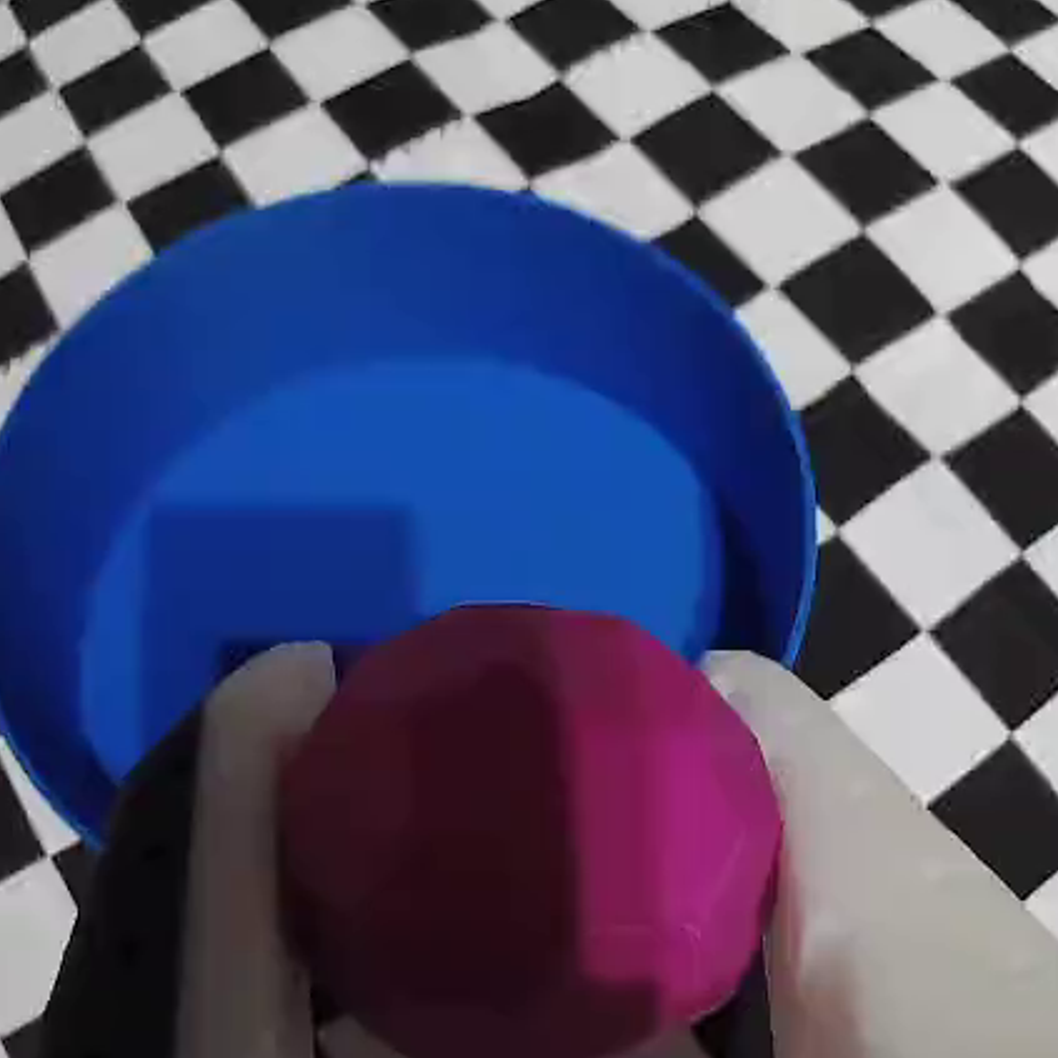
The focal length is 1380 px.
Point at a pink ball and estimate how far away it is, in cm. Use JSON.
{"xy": [534, 819], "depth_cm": 8.5}
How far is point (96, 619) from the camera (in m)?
0.192
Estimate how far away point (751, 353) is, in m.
0.172
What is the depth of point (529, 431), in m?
0.211
